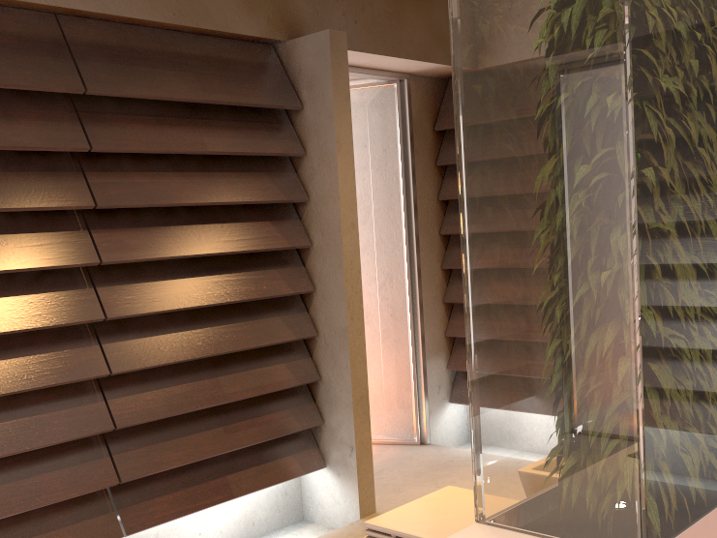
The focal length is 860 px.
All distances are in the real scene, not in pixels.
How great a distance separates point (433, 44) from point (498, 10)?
2.83 meters

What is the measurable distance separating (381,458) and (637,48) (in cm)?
332

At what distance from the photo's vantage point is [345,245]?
3.50 m

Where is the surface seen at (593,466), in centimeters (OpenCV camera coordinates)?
(42, 35, 151)

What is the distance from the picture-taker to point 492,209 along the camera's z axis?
1.62 meters

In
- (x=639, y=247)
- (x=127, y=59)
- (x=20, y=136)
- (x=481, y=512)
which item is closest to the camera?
(x=639, y=247)

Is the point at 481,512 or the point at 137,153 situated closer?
the point at 481,512

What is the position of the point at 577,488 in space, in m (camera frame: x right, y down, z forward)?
(0.39, 0.40, 1.54)

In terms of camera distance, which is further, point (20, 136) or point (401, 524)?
point (20, 136)

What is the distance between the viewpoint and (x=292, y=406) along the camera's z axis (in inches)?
141

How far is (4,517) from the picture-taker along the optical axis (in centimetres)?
263

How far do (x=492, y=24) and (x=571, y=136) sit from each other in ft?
0.88

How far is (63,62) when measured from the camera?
286cm

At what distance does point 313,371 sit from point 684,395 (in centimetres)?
219

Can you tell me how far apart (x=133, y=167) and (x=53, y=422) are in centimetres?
93

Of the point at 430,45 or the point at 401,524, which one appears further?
the point at 430,45

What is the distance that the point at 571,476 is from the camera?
60.8 inches

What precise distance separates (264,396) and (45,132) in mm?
1359

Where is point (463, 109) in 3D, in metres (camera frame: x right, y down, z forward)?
(0.20, -0.30, 1.65)

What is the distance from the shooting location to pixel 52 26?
2.91 meters

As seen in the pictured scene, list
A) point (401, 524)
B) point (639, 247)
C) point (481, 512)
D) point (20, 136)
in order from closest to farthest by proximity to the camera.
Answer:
1. point (639, 247)
2. point (481, 512)
3. point (401, 524)
4. point (20, 136)

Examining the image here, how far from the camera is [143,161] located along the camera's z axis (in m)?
3.11

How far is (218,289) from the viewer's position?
10.7ft
